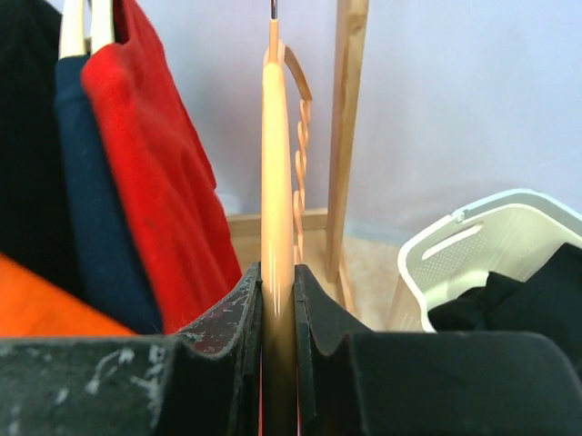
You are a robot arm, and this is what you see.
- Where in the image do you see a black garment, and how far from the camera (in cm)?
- (519, 301), 46.0 centimeters
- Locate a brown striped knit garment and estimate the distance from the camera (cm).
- This image doesn't seem to have a brown striped knit garment in it.
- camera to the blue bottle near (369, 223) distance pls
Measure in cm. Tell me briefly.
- I can't see the blue bottle here.
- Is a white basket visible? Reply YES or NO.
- YES
